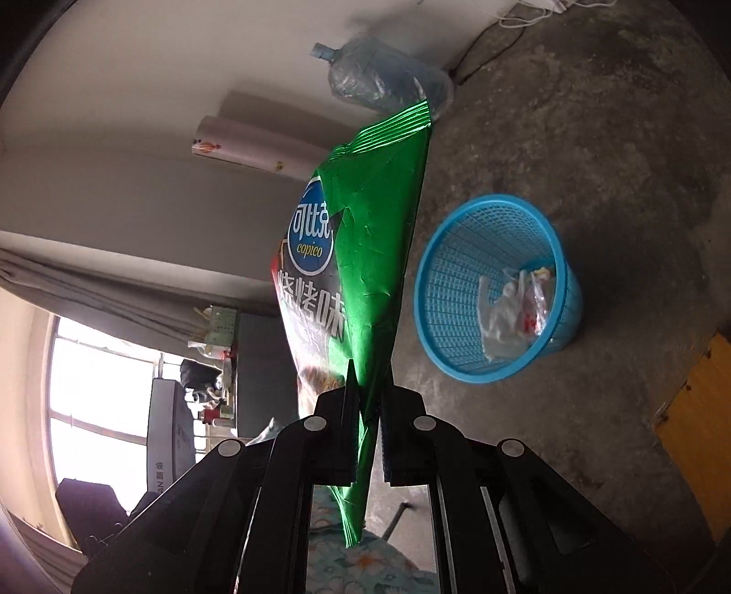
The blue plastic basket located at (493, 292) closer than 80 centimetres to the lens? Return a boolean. True
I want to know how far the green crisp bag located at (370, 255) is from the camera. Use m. 0.11 metres.
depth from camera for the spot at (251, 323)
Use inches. 45 inches.
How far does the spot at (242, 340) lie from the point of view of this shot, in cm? 110 centimetres.
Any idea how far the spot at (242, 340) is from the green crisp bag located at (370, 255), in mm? 1162 millimetres.
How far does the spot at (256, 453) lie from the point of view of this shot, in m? 0.07 metres.
